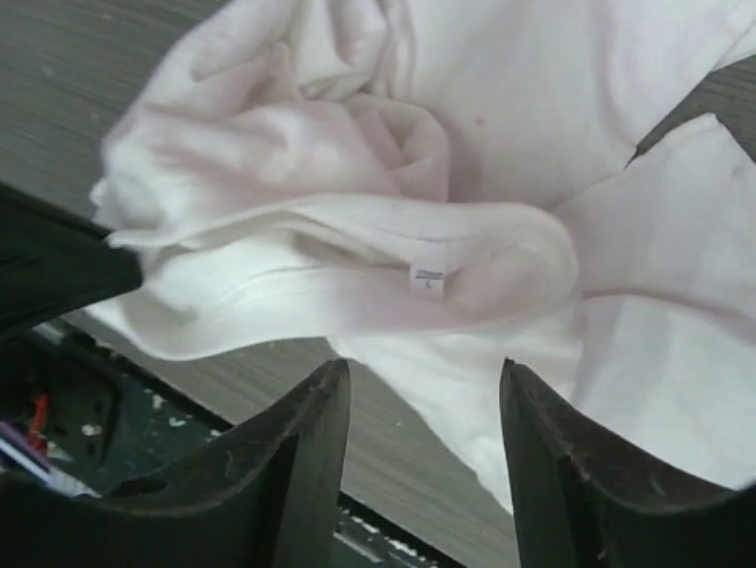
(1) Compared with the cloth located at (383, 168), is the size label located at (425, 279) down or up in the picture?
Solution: Down.
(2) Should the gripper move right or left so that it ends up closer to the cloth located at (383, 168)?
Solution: Left.
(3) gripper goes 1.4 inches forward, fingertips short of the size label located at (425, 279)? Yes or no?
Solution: Yes.
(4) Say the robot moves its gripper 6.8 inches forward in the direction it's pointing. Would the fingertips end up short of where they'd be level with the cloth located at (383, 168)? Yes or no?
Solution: No.
